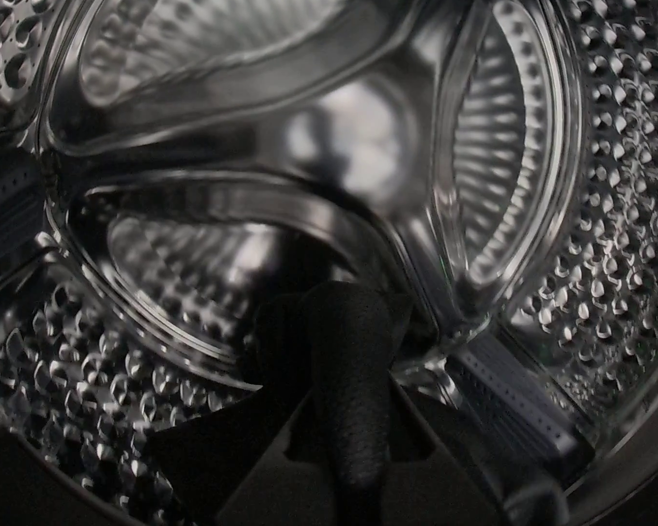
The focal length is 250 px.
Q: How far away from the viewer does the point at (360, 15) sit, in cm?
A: The point at (360, 15) sits 12.1 cm from the camera.
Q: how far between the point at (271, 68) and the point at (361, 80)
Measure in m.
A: The point at (271, 68) and the point at (361, 80) sit about 0.060 m from each other.
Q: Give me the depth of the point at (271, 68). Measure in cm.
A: From the lens, the point at (271, 68) is about 13.1 cm away.
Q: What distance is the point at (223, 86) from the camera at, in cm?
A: The range from the camera to the point at (223, 86) is 13.5 cm.
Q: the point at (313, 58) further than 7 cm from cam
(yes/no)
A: Yes
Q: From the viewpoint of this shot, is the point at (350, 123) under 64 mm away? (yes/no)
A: No
